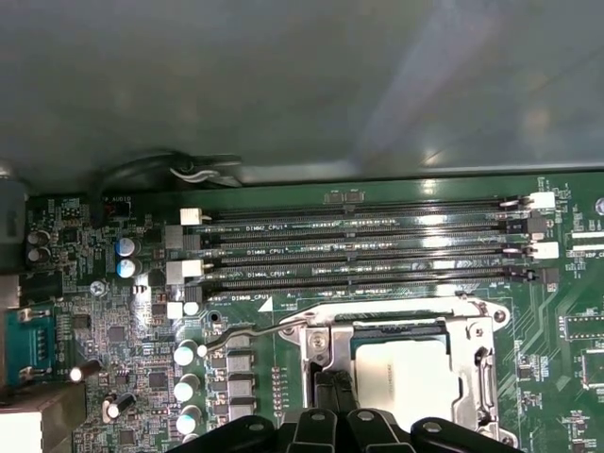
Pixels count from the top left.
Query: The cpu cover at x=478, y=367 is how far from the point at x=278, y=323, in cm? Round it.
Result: Roughly 9 centimeters.
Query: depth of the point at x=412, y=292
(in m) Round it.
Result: It's roughly 0.16 meters from the lens.
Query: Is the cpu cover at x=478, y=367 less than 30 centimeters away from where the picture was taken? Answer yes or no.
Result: yes
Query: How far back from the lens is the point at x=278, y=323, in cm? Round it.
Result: I'd estimate 16 centimeters.
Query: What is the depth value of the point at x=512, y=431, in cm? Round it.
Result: It's about 16 centimeters away.
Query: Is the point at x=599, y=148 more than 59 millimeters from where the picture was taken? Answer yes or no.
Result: yes
